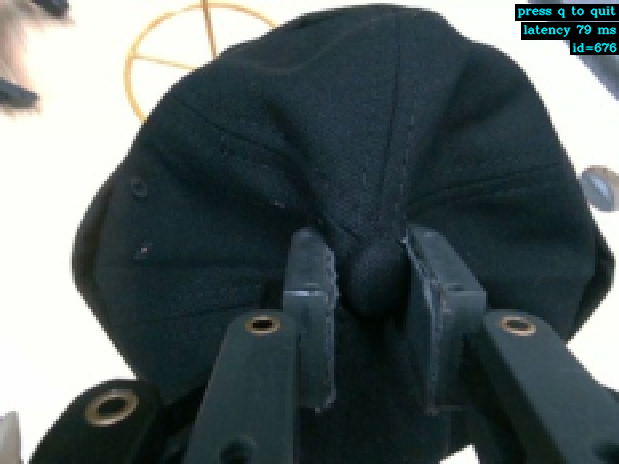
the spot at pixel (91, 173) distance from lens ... 35 cm
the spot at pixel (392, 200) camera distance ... 10 cm
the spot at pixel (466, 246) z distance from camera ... 12 cm
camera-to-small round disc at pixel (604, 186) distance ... 39 cm
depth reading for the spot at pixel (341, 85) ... 11 cm
